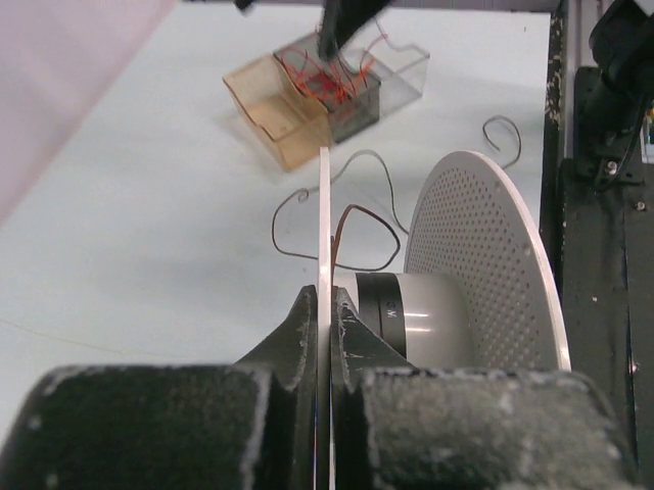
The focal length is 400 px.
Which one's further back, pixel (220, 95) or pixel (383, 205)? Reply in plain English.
Of pixel (220, 95) and pixel (383, 205), the more distant from the viewpoint is pixel (220, 95).
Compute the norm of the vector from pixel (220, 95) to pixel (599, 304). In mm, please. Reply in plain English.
A straight line from pixel (220, 95) to pixel (599, 304) would be 594 mm long.
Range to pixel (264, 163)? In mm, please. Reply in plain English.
The camera sees pixel (264, 163) at a depth of 554 mm.
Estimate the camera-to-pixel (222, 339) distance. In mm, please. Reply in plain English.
The camera sees pixel (222, 339) at a depth of 435 mm.
